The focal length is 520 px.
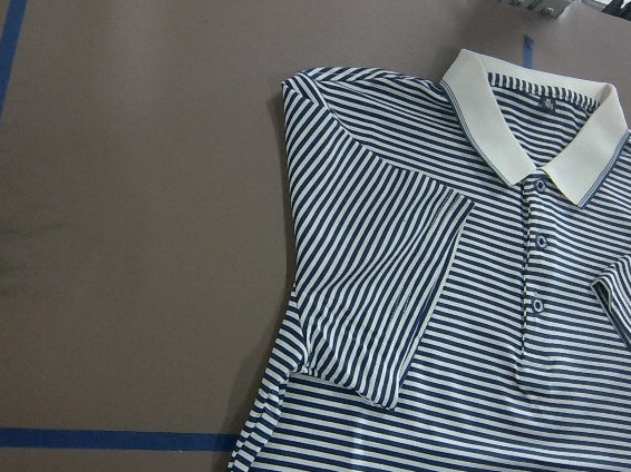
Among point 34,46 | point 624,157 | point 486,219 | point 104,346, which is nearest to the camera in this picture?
point 104,346

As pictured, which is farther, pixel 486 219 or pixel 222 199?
pixel 486 219

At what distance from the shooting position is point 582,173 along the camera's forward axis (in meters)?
0.444

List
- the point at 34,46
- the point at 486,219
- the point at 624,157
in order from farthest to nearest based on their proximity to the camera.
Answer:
the point at 624,157, the point at 486,219, the point at 34,46

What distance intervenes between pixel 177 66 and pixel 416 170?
189 mm

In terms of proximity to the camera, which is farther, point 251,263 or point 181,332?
point 251,263

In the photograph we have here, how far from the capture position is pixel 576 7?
505 millimetres

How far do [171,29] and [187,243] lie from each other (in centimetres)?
15.5

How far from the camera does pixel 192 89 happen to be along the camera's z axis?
357 millimetres

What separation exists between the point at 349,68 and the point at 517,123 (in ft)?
0.501

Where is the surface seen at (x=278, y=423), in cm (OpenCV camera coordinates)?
(-2.3, 11.5, 31.3)

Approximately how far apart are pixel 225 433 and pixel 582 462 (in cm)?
25.5

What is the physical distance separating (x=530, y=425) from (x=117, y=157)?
13.13 inches

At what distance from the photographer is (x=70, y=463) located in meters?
0.275

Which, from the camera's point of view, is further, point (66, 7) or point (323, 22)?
point (323, 22)

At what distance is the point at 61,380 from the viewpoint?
0.934 feet

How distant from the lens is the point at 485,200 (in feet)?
1.345

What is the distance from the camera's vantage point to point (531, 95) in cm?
44.2

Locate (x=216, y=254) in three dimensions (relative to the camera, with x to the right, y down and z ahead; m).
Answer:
(-0.064, 0.012, 0.332)

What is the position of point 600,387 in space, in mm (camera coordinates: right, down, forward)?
(214, 114, 392)

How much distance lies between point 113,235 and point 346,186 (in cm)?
16.2

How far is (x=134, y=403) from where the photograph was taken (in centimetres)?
29.3

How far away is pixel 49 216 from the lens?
12.04 inches
